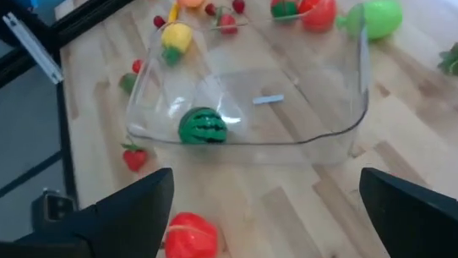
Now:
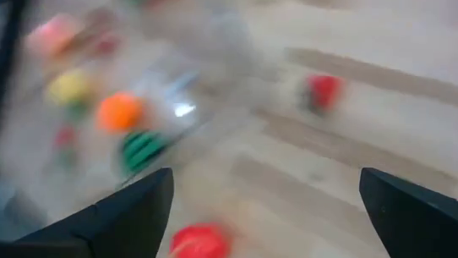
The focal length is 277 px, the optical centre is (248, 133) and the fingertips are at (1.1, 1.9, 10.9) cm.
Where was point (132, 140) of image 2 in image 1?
[205, 117]
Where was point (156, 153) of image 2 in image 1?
[216, 141]
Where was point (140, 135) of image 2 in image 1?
[214, 117]
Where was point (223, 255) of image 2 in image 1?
out of view
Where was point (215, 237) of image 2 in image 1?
[211, 239]
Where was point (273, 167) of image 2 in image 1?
[300, 219]
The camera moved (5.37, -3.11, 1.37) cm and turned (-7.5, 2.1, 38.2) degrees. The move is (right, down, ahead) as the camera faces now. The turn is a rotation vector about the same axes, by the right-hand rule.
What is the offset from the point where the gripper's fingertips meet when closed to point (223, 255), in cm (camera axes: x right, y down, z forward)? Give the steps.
Match in image 1: out of view, so can't triangulate
Estimated depth ≈ 29.7 cm
Right of the camera = (x - centre x) · depth / focal length = (223 - 248) · 29.7 / 277 = -2.7 cm
Down from the camera = (y - centre y) · depth / focal length = (255 - 133) · 29.7 / 277 = 13.1 cm
Offset = (right, down, depth) - fingertips = (-2.7, 13.1, 29.7) - (1.1, 1.9, 10.9) = (-3.8, 11.2, 18.8) cm
Would the fingertips close on that exact spot? no
